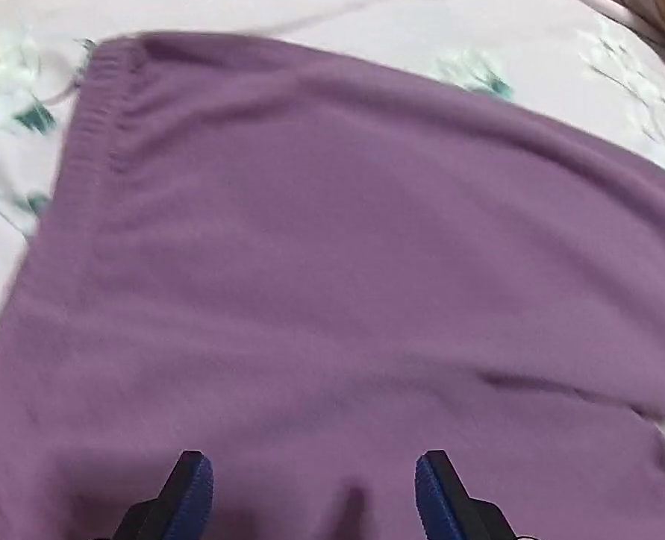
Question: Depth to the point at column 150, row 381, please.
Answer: 6.1 inches

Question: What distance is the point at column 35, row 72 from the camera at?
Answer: 8.2 inches

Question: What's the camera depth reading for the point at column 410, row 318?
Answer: 7.2 inches

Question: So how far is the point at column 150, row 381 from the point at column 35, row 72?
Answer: 7.8 inches

